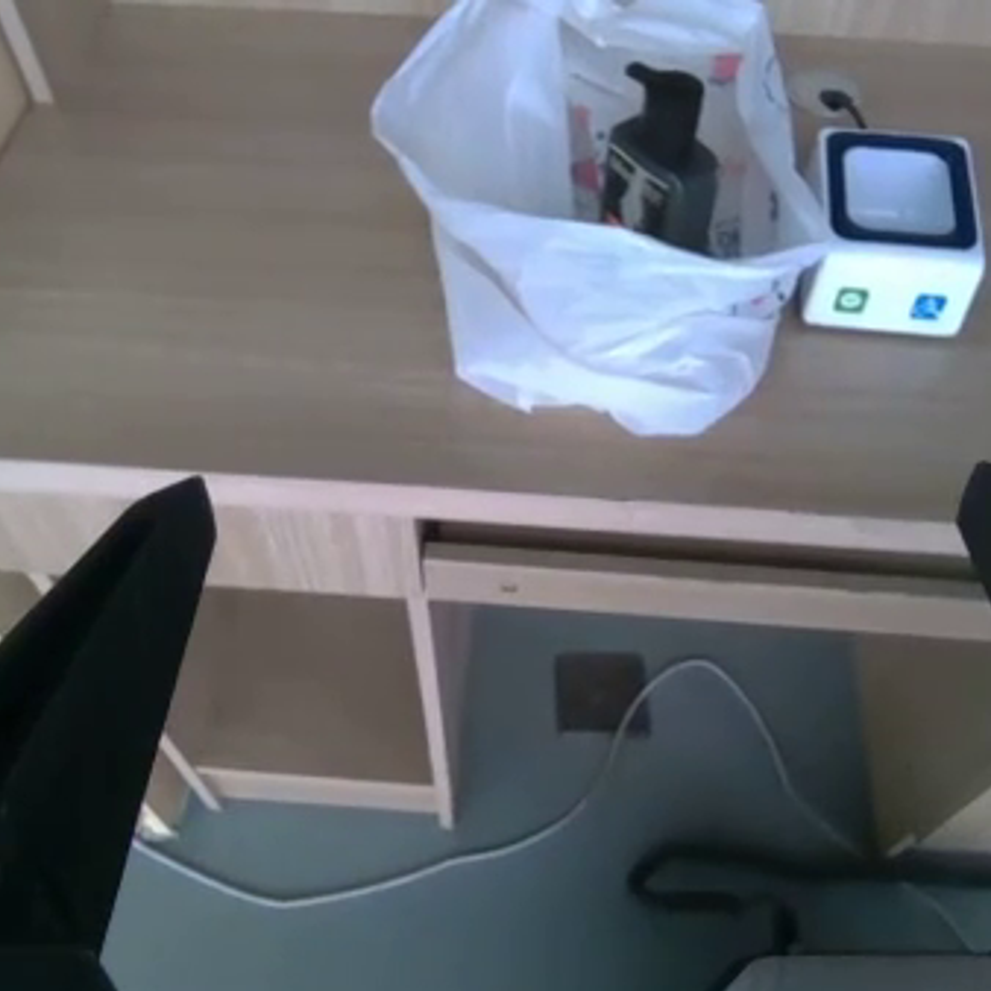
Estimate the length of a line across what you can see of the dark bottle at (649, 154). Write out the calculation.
True size ≈ 5.9 cm
Opposite edges: (607, 148), (717, 165)
Apparent size = sqrt((717 - 607)^2 + (165 - 148)^2) = 111 px
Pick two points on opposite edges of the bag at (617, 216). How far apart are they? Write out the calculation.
True size ≈ 20.5 cm
Opposite edges: (432, 216), (822, 216)
Apparent size = 822 - 432 = 390 px
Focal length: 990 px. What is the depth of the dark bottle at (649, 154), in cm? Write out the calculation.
Distance = focal length * true size / apparent size = 990 * 5.9 / 111 = 52.6 cm
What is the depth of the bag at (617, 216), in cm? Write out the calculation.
Distance = focal length * true size / apparent size = 990 * 20.5 / 390 = 52.0 cm
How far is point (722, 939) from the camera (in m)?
1.039
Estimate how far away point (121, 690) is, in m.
0.103
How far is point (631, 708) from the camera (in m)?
1.180
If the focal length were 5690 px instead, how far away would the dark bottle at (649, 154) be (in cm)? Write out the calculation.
Distance = focal length * true size / apparent size = 5690 * 5.9 / 111 = 302.4 cm
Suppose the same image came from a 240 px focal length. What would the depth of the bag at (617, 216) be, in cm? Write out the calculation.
Distance = focal length * true size / apparent size = 240 * 20.5 / 390 = 12.6 cm
